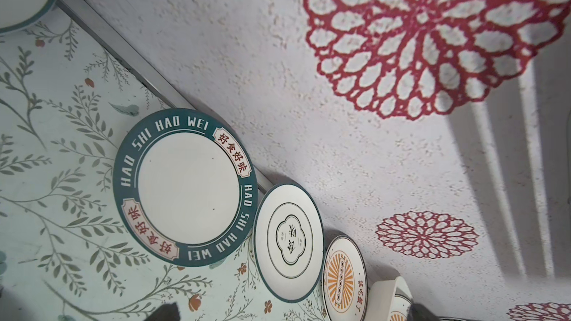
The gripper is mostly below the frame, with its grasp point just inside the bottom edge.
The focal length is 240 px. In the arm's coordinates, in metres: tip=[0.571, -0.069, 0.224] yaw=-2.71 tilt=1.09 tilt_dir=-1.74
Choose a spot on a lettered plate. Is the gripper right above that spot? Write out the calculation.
Lettered plate: pixel (183, 172)
Spot straight below the gripper: (119, 294)
Offset right in the picture ≈ 0.040 m
Offset up in the picture ≈ 0.128 m
Picture right, in the arm's axes = (cos(yaw), sin(yaw)) = (cos(-2.71), sin(-2.71)) = (-0.908, -0.418)
Picture up, in the arm's axes = (-sin(yaw), cos(yaw)) = (0.418, -0.908)
Move = offset right · picture right + offset up · picture up = 0.040 · (-0.908, -0.418) + 0.128 · (0.418, -0.908) = (0.017, -0.133) m
Goal = tip + move = (0.571, -0.069) + (0.017, -0.133) = (0.588, -0.202) m
Length of the move = √(0.017² + (-0.133)²) = 0.134 m
Lined up (within 0.02 m)? 0.134 ≥ 0.02, so no
